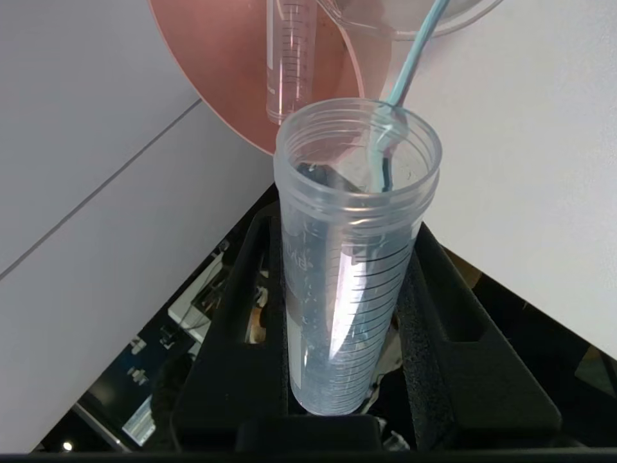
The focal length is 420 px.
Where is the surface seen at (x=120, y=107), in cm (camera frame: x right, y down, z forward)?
(-16.3, -10.7, 35.4)

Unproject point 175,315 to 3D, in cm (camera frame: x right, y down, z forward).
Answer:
(-71.5, 45.1, 222.2)

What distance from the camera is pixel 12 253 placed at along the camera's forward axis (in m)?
0.340

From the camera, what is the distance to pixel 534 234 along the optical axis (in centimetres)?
30.9

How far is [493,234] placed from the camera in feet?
1.115

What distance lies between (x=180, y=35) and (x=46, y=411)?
54.4cm

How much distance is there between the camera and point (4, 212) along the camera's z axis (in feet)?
1.024

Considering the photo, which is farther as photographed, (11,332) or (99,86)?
(11,332)

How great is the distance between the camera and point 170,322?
242.7 cm

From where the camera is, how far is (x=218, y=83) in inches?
11.13

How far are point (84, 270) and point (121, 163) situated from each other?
130mm

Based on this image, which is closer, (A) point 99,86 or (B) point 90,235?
(A) point 99,86

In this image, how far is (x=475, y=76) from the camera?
24.6 cm

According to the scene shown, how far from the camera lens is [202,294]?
222.0 centimetres

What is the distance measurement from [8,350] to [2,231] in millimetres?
162

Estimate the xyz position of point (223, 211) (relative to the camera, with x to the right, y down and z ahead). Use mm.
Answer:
(-139, -33, 679)

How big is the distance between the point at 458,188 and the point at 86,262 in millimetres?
374

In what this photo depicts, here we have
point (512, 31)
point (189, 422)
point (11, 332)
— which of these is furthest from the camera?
point (11, 332)

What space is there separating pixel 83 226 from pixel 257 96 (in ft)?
0.754

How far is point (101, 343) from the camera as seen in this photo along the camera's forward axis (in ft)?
1.887

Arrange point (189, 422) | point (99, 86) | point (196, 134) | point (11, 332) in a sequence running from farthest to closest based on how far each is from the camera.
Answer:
1. point (196, 134)
2. point (11, 332)
3. point (99, 86)
4. point (189, 422)

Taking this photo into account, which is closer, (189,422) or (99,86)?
(189,422)

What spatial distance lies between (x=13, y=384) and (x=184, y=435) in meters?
0.514
